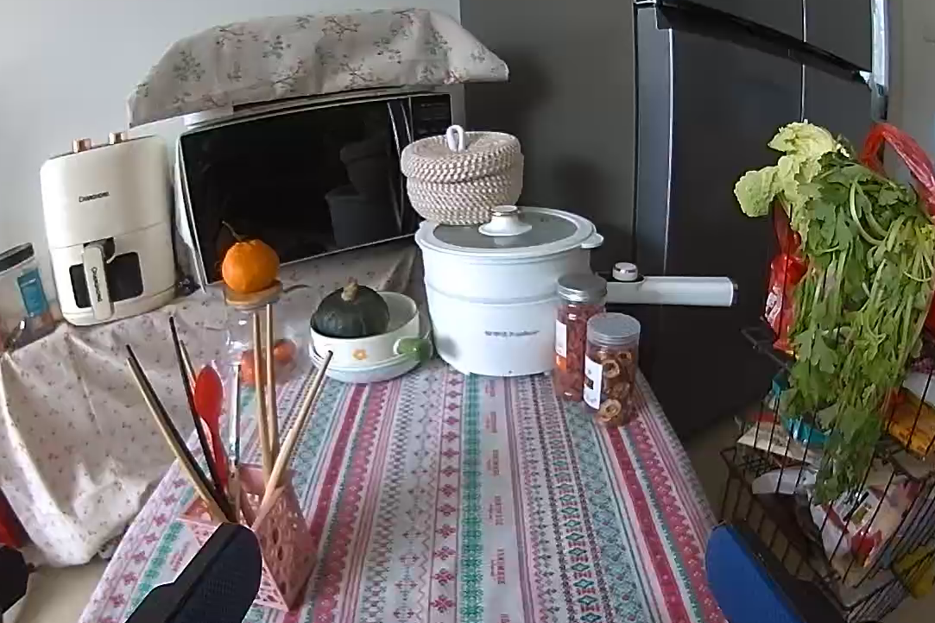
What vertical direction in the picture is the pink holder at (284, 539) from the basket at (462, 173), up or down? down
Centring the jar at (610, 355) horizontally in the frame: does it need to travel right or left? left
Locate the pink holder at (284, 539) first; is the jar on its left or right side in the image? right
If the gripper picked up the green squash, would it bring it closer to the camera or farther from the camera to place it at the pink holder at (284, 539)? closer
Someone wants to drag the pink holder at (284, 539) to the white cooker. Do they drag it right or left in the picture? right
I need the basket at (462, 173) at the jar. Do I move it left or right in the picture? right
